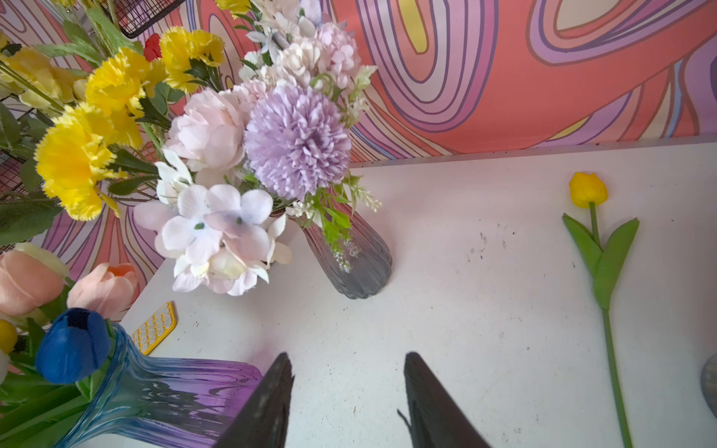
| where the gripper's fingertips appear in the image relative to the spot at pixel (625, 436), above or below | Above. |
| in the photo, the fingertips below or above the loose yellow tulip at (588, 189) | Below. |
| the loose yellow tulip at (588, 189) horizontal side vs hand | Right. |
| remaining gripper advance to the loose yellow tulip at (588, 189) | 248 mm. |
